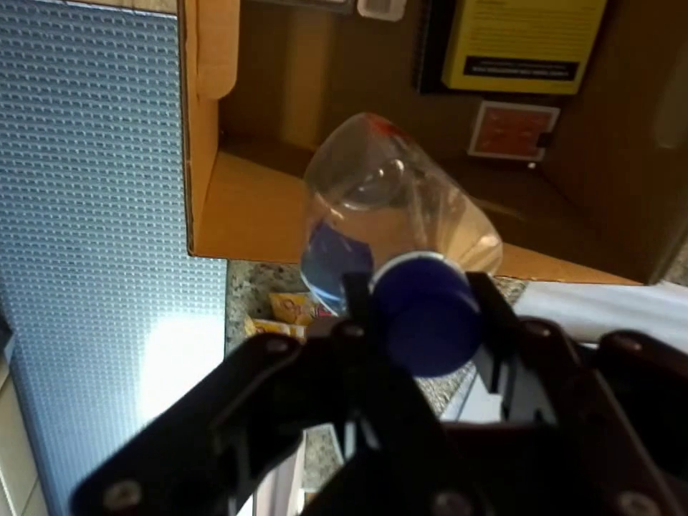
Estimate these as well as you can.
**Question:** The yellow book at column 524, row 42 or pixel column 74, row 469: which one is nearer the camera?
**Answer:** yellow book at column 524, row 42

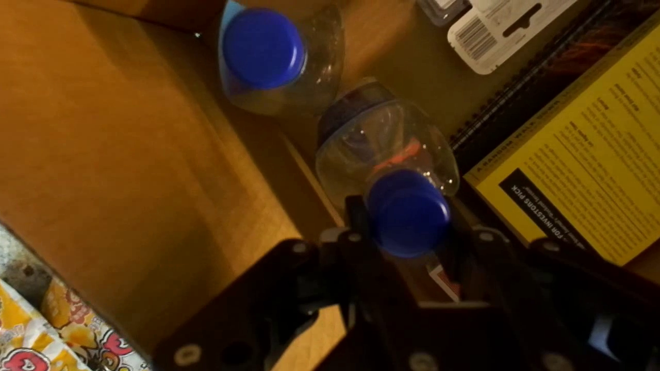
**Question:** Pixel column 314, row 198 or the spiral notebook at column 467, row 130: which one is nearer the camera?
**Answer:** pixel column 314, row 198

